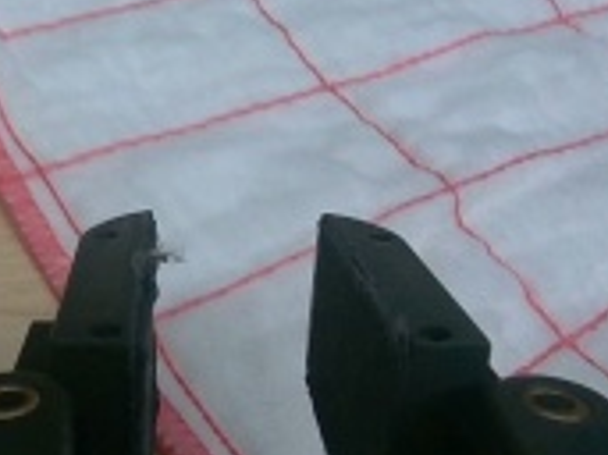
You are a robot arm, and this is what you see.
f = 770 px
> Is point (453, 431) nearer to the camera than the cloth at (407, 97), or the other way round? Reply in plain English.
Pretty sure it's point (453, 431).
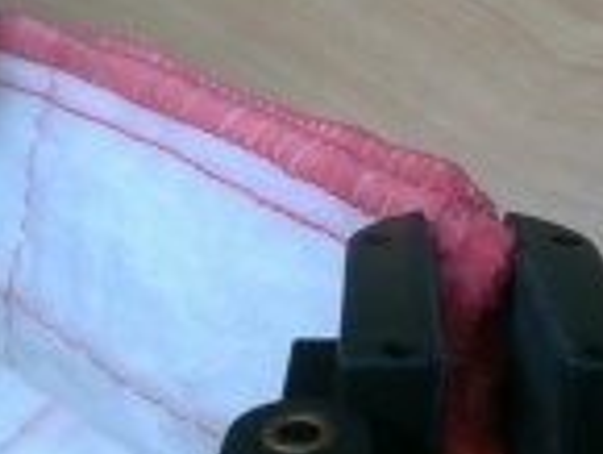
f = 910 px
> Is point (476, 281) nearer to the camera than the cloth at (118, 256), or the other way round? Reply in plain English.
Pretty sure it's point (476, 281).
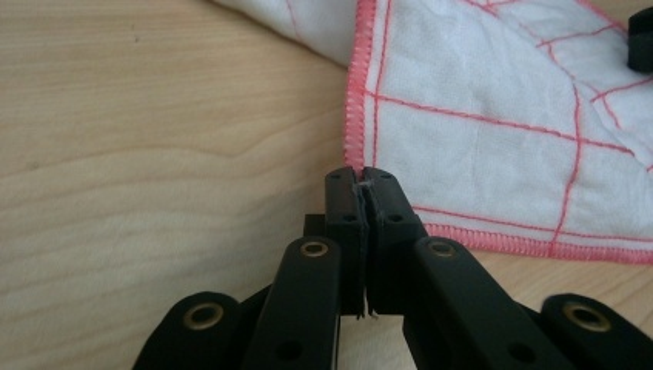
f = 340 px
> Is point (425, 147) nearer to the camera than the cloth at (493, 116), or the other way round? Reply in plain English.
Pretty sure it's point (425, 147).
